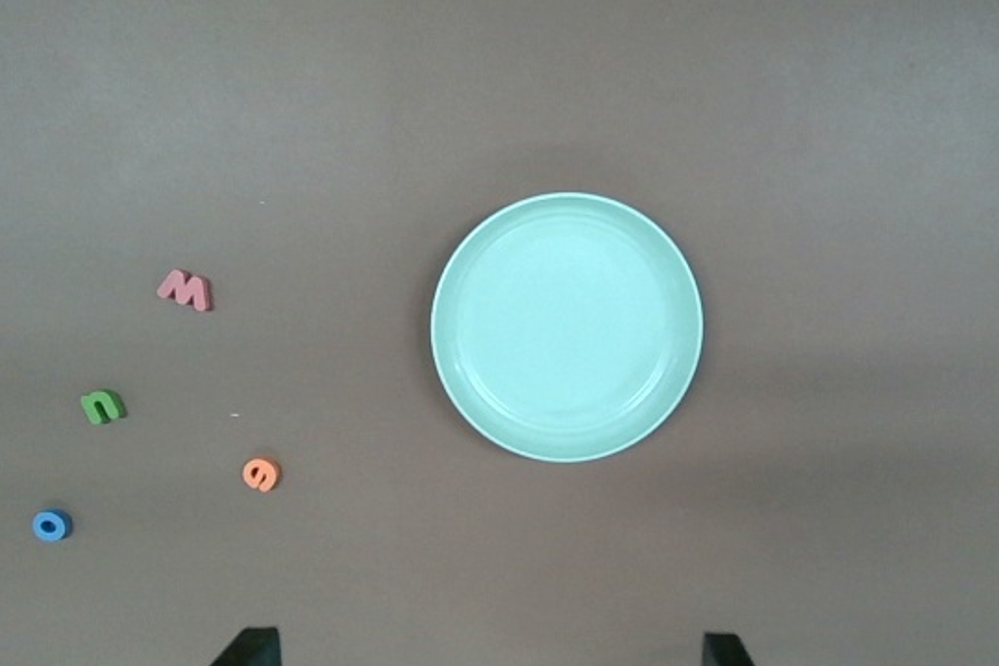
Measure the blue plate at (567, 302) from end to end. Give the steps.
True span ≈ 19.8 cm
Edge pixels: (431, 327), (702, 327)
Apparent span = 702 - 431 = 271 px
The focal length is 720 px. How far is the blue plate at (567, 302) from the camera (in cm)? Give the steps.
Depth = focal length · true span / apparent span = 720 · 19.8 / 271 = 52.6 cm
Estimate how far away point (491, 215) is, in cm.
52.6
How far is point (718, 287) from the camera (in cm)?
54.4
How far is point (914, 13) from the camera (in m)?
0.504
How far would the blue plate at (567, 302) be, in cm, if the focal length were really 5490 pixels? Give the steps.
Depth = focal length · true span / apparent span = 5490 · 19.8 / 271 = 401.1 cm
